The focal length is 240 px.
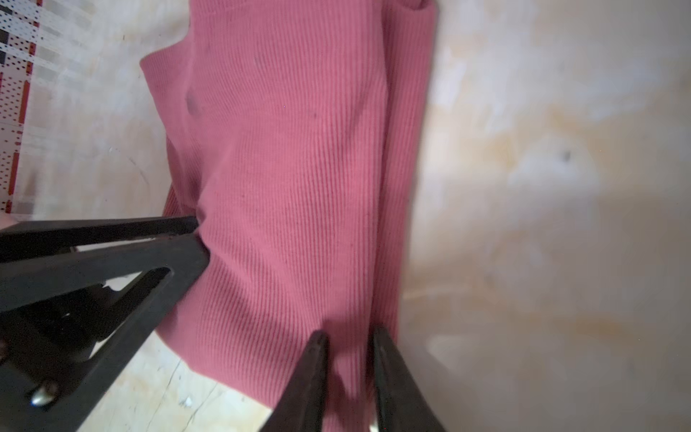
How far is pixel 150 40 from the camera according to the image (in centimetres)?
21.3

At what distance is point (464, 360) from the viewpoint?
0.086m

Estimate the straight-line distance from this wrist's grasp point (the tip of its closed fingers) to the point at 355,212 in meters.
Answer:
0.051

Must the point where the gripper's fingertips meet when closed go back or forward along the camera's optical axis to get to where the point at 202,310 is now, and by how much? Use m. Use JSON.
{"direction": "forward", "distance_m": 0.023}

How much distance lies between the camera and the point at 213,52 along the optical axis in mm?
130

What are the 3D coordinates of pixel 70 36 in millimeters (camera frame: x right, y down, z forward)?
(-362, -217, 318)

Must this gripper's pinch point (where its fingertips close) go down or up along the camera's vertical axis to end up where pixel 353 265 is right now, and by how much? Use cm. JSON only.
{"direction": "up", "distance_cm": 3.1}

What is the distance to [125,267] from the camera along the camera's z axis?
10.5cm

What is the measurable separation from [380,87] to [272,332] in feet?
0.359

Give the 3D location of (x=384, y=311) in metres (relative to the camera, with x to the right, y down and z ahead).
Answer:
(0.016, 0.036, 0.098)

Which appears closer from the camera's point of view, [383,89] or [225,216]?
[383,89]

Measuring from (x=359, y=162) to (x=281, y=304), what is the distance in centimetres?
7.0

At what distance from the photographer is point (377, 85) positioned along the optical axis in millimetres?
95

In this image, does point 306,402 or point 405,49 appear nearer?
point 306,402

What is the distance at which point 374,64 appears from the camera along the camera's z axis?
0.093 m

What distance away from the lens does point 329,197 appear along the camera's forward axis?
102 millimetres

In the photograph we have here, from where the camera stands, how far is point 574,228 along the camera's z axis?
7.6cm

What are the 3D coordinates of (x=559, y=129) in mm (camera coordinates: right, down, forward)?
(70, -26, 79)

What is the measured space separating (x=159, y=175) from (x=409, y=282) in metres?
0.200

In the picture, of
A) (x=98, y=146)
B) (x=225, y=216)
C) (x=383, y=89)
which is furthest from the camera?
(x=98, y=146)

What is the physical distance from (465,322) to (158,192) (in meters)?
0.219

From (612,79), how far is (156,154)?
0.262 m

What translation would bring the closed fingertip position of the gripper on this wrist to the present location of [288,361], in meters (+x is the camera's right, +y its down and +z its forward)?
(-0.026, 0.011, 0.012)

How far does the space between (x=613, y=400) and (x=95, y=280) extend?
7.19 inches

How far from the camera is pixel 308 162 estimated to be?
10.2cm

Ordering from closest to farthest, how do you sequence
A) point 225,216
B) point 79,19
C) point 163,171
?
point 225,216
point 163,171
point 79,19

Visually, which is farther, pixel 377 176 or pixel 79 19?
pixel 79 19
